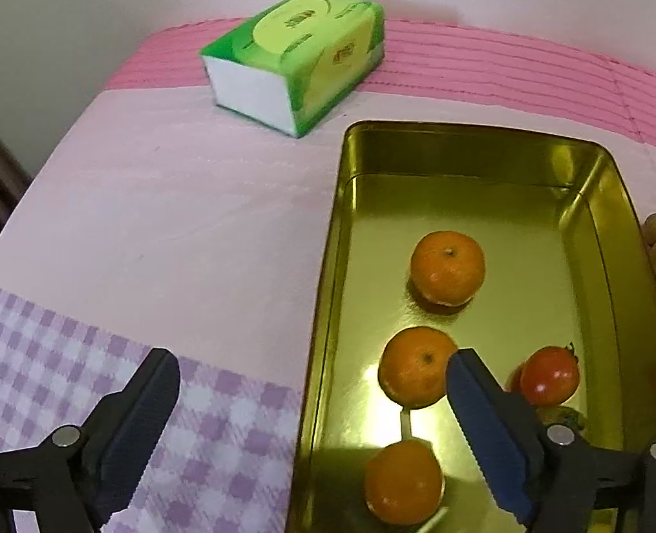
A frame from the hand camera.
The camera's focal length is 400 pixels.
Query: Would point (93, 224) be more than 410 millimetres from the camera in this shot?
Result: No.
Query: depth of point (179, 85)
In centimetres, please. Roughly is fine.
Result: Approx. 35 centimetres.
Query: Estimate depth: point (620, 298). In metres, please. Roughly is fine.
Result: Approx. 0.19 metres.
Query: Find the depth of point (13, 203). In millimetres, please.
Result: Approx. 840 millimetres.
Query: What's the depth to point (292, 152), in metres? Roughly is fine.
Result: Approx. 0.28 metres.
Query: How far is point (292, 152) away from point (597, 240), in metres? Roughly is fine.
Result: Approx. 0.23 metres.
